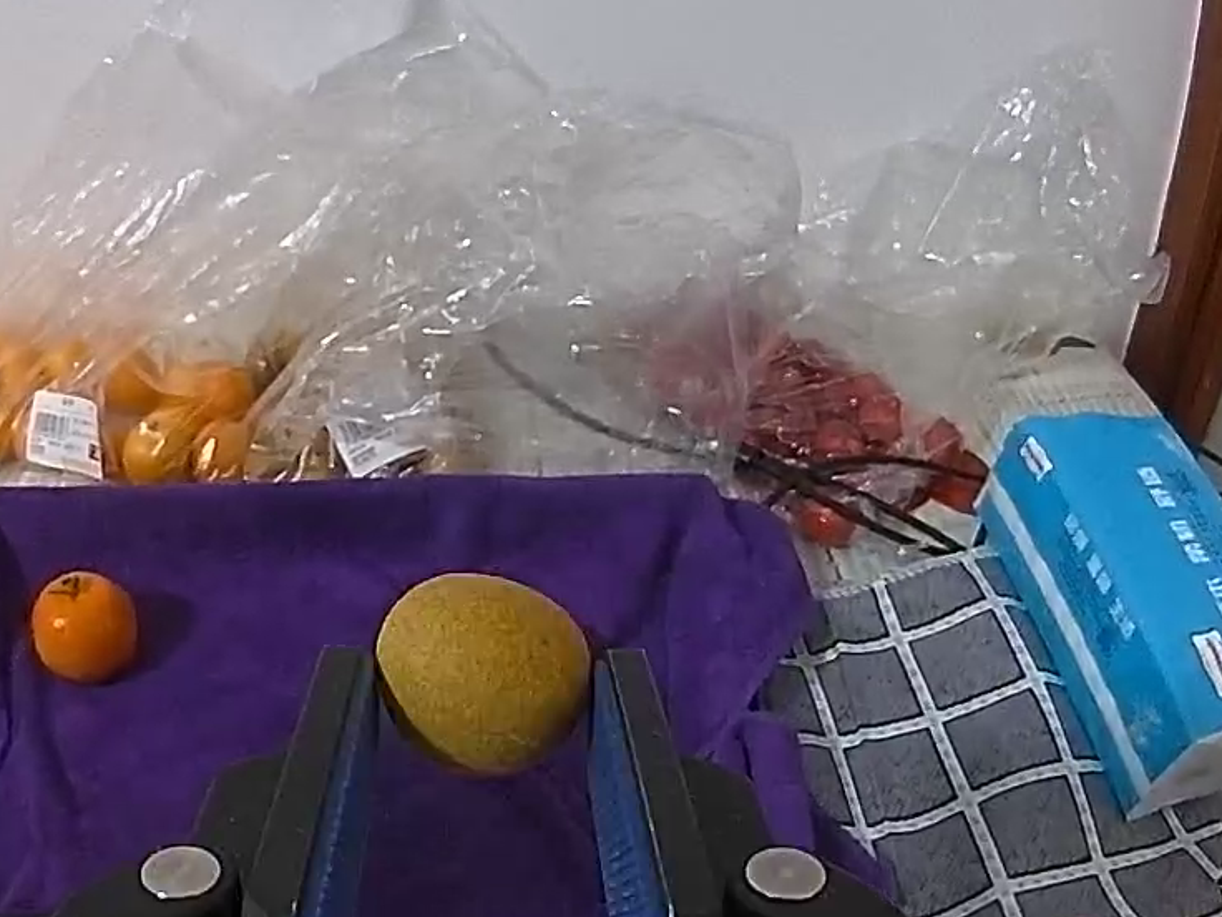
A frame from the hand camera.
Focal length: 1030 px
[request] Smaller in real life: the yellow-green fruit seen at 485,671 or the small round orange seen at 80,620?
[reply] the yellow-green fruit
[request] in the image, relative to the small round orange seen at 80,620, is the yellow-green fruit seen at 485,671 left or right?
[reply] right
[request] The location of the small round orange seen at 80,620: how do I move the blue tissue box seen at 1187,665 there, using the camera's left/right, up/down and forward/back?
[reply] left: 38.4 cm, up: 0.5 cm, forward: 8.7 cm
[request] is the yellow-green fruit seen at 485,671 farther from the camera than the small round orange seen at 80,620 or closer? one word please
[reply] closer
